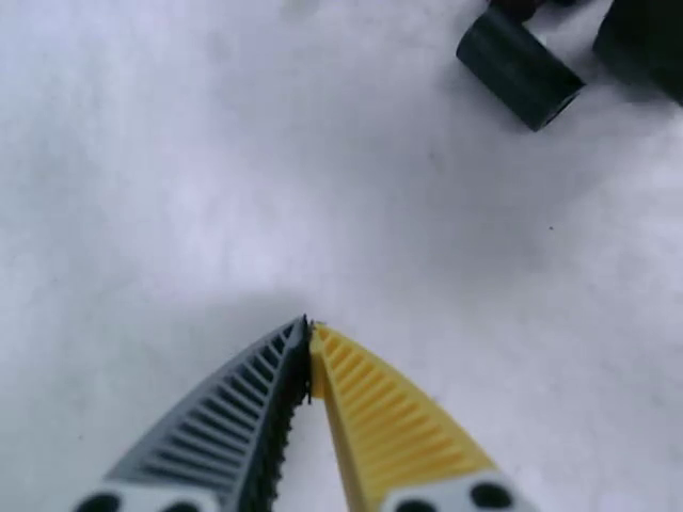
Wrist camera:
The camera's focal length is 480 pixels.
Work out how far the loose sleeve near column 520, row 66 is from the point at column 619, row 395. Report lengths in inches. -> 3.6 in
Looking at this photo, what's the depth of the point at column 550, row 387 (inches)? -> 5.2 in
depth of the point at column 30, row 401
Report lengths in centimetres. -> 14.1 cm
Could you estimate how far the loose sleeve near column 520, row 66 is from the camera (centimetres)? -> 12.6 cm
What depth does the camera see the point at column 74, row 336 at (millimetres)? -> 142 mm
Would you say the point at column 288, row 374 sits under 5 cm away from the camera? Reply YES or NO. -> NO
